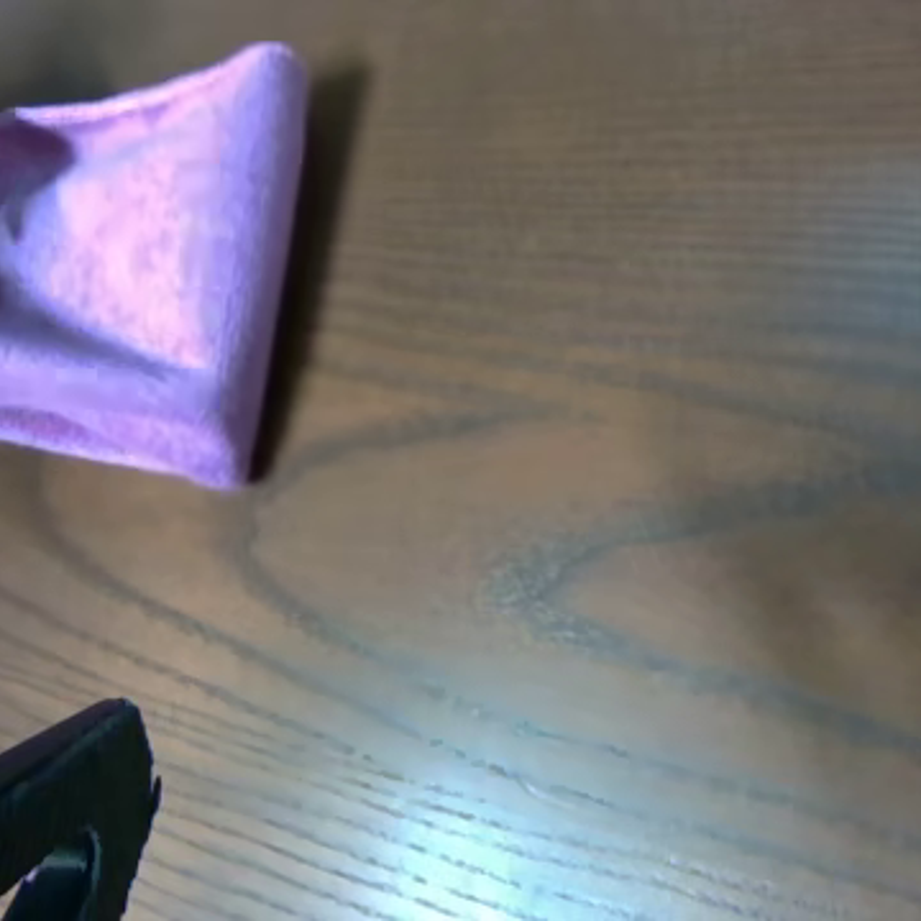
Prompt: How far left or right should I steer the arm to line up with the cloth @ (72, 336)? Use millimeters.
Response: left by 141 millimeters

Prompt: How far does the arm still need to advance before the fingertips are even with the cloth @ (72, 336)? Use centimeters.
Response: 16.8 centimeters

